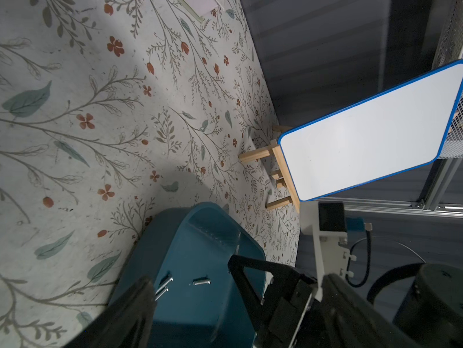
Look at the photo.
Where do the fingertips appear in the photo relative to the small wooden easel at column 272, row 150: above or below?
Below.
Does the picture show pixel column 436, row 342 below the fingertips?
Yes.
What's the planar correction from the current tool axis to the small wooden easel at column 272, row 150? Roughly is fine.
68 mm right, then 38 mm down.
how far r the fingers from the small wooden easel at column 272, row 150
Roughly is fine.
Approximately 287 mm.
